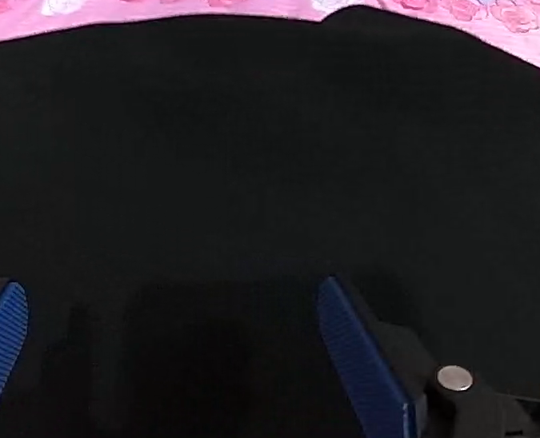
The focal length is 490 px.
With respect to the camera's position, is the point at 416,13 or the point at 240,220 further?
the point at 416,13

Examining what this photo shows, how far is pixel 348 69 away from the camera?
8.74 inches

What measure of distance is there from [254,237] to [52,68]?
0.14 meters

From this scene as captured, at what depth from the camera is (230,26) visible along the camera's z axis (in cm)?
23.8

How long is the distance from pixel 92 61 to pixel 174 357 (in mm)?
157

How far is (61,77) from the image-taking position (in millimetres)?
224

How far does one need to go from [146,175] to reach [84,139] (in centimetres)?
3.8

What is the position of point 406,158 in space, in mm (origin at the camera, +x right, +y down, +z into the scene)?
(56, -23, 195)

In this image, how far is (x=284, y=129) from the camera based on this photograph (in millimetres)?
205

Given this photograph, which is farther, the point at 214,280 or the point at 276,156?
the point at 276,156

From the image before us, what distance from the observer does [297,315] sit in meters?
0.16

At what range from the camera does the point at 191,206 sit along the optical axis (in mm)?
186

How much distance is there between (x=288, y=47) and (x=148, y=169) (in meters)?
0.09

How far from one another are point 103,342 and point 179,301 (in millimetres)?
30

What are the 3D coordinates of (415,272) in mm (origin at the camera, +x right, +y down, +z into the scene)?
(52, 20, 169)

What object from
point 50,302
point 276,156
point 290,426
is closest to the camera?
point 290,426

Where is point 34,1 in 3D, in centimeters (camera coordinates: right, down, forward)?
(-17.9, -16.7, 32.3)

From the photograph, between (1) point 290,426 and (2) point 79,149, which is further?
(2) point 79,149

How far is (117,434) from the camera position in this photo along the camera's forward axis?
0.14m

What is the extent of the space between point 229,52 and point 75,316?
0.14 meters

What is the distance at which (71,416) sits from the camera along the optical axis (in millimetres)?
143

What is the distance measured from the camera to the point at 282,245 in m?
0.18

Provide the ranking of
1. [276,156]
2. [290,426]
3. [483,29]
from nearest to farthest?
[290,426]
[276,156]
[483,29]
